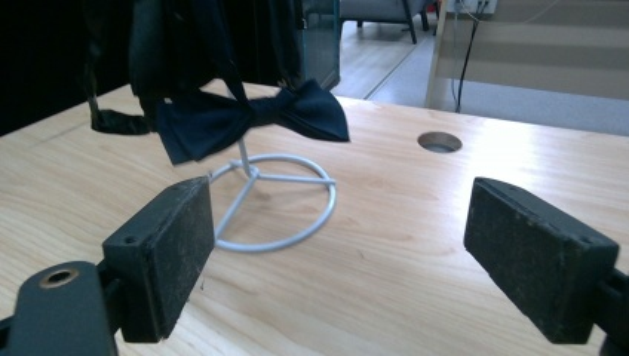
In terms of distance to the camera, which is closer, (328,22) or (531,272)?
(531,272)

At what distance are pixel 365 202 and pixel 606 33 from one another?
130.2cm

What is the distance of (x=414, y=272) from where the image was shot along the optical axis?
0.23 meters

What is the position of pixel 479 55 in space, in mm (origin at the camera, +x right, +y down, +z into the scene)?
(653, -480, 1260)

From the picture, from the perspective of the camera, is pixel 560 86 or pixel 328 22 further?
pixel 328 22

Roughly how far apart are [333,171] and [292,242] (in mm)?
105

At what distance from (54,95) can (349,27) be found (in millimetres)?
3121

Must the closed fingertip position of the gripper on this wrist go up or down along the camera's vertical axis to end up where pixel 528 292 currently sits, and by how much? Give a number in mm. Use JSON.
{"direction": "down", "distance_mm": 20}

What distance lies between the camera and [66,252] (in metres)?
0.27

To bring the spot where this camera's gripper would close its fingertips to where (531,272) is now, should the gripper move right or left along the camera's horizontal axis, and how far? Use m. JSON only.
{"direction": "right", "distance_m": 0.040}

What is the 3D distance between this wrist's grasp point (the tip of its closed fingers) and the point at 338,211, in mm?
179

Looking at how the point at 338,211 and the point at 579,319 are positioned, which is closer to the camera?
the point at 579,319

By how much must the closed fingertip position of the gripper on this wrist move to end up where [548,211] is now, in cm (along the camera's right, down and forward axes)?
(4.5, 0.1, -3.8)

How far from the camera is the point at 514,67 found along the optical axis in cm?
123.5

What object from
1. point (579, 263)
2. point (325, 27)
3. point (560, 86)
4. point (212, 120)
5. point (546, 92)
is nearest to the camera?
point (579, 263)

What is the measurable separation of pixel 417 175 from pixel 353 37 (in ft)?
10.51

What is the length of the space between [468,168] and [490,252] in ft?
0.89

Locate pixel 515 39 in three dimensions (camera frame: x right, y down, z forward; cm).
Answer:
(74.3, -51.0, 117.8)

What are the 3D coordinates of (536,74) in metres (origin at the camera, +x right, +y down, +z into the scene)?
(0.849, -0.392, 1.220)

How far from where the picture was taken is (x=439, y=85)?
1.49 metres

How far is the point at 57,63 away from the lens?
101.4 centimetres

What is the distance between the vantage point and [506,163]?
0.33 meters

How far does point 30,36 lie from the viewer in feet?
3.08

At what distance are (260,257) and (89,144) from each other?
1.029 feet

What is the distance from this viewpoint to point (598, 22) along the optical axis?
41.64 inches

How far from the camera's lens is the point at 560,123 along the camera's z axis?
1624 mm

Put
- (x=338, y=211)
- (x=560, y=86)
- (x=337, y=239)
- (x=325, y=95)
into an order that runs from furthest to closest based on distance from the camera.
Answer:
(x=560, y=86) → (x=338, y=211) → (x=337, y=239) → (x=325, y=95)
